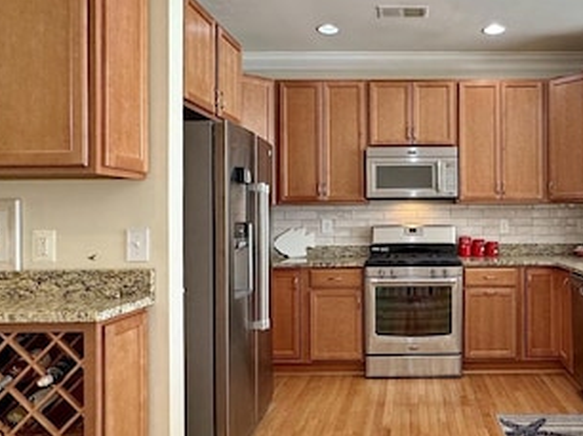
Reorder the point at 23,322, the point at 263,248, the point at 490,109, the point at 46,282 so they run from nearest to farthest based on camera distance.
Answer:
the point at 23,322
the point at 46,282
the point at 263,248
the point at 490,109

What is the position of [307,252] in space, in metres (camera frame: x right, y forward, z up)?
(0.17, 5.09, -0.30)

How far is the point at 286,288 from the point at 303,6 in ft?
6.82

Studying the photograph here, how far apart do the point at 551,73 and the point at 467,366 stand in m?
2.60

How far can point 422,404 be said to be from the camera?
365cm

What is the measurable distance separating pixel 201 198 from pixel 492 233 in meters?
2.94

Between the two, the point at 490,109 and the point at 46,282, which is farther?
the point at 490,109

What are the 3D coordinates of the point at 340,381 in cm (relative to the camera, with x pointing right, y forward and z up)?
(39, 433, -123)

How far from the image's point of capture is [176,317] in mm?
2342

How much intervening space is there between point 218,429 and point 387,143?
2638mm

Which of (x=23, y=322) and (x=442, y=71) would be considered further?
(x=442, y=71)

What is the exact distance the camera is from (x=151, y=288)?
229 centimetres

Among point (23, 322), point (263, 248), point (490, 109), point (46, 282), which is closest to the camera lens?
point (23, 322)

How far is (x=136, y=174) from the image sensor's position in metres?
2.22

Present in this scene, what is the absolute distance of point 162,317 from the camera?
90.2 inches

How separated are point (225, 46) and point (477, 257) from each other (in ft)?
8.80

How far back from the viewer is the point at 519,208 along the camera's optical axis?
4.76 m

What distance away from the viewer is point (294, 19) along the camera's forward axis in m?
4.16

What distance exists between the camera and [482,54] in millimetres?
4666

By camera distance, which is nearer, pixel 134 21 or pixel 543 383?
pixel 134 21

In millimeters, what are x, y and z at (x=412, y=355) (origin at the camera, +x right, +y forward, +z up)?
(936, 4291, -1048)

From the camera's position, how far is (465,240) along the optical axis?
4772 mm

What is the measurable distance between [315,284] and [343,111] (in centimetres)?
144
